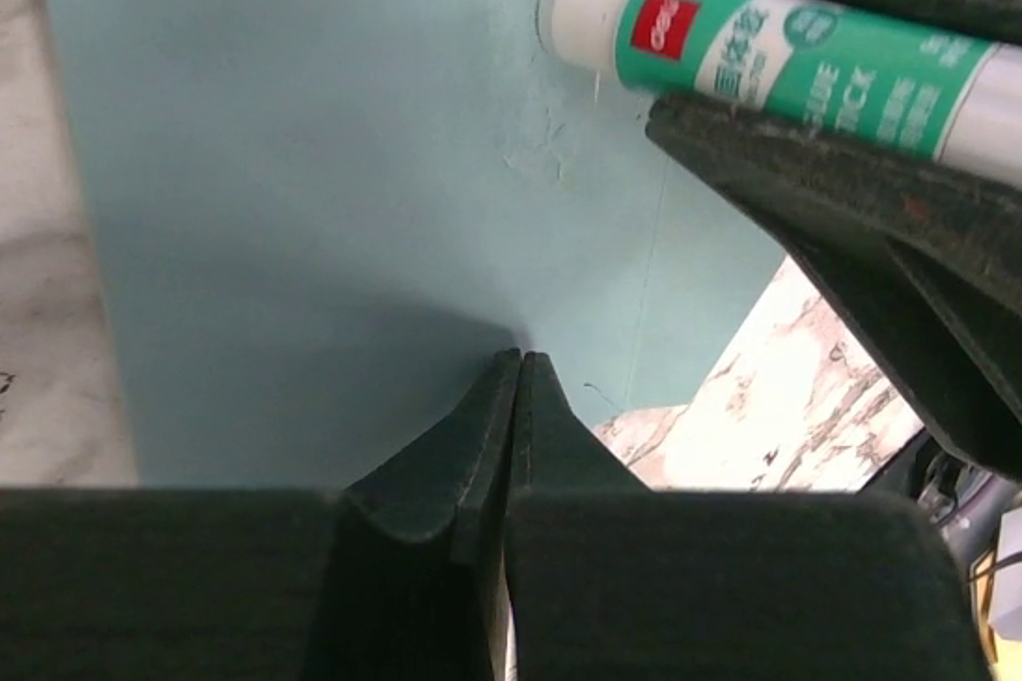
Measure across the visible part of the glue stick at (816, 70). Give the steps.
Real span ≈ 1.6 cm
Opposite edges: (804, 121), (834, 4)
Span in pixels = √((834 − 804)² + (121 − 4)²) = 121 px
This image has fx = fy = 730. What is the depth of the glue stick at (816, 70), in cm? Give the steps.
Distance from the camera = focal length × real span ÷ span in pixels = 730 × 1.6 ÷ 121 = 9.7 cm
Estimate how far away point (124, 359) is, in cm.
10.0
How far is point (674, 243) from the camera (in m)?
0.175
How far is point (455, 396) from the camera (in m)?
0.147
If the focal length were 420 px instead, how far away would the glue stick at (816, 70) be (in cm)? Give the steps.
Distance from the camera = focal length × real span ÷ span in pixels = 420 × 1.6 ÷ 121 = 5.6 cm
